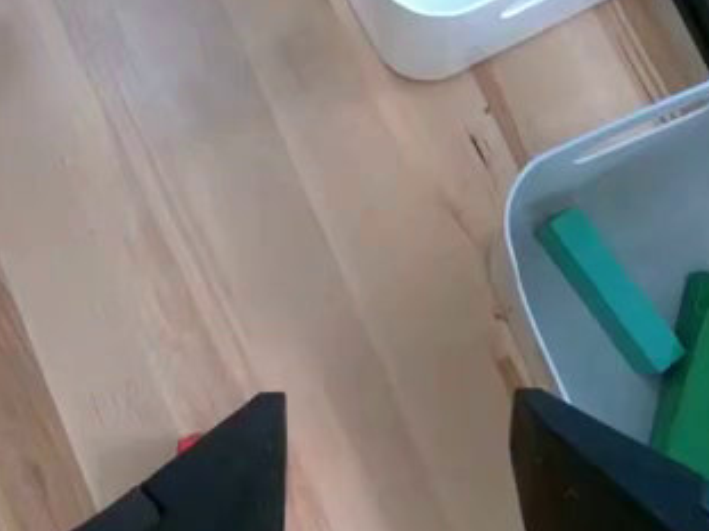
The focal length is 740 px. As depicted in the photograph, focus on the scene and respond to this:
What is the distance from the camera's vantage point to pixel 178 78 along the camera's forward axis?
33.1cm

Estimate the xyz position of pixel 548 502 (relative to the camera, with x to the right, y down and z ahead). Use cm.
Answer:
(2.4, 2.9, 9.0)

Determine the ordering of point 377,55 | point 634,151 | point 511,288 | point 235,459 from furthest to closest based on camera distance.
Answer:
point 377,55
point 634,151
point 511,288
point 235,459

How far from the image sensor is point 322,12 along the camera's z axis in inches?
13.23

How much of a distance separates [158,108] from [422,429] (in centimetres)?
18.2

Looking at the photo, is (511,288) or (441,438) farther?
(441,438)

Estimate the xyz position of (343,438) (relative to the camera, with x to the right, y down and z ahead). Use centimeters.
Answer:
(-0.5, 7.3, 30.9)

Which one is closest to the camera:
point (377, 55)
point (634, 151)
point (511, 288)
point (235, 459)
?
point (235, 459)

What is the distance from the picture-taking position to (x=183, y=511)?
68 mm

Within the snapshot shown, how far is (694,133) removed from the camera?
0.30 m

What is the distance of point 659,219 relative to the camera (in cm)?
32.1

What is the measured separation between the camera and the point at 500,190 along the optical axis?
326mm

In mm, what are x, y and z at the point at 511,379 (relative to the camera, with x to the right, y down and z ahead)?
(67, 49, 313)

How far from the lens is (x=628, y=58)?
0.33 metres

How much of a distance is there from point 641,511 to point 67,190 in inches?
11.92

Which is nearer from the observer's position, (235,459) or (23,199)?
(235,459)

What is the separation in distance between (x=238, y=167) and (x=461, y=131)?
10.0 cm

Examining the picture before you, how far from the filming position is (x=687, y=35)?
334 millimetres

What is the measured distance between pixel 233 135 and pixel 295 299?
0.256 feet

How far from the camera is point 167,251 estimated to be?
32.0 cm

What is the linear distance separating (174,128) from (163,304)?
0.257 feet

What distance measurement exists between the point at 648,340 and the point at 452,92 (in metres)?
0.14
